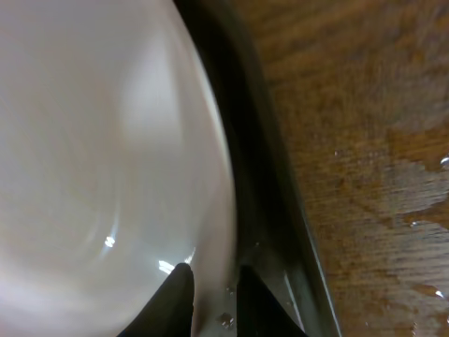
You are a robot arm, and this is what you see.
Q1. What vertical jog, in the gripper's frame, puts the fingertips in line with the plate at 72,153 (centimeters)? A rough figure will do. Don't use digits.
A1. up: three centimetres

Q2. How far do the fingertips need to slide left or right to match up with the plate at 72,153 (centimeters)? A rough figure will do. Don't use digits.
A2. left: five centimetres

Q3. the small black tray at 276,248 relative to the jaws, all three axes please
Use centimeters. A rough figure will do. Don't use digits.
A3. right: two centimetres, up: one centimetre and forward: one centimetre

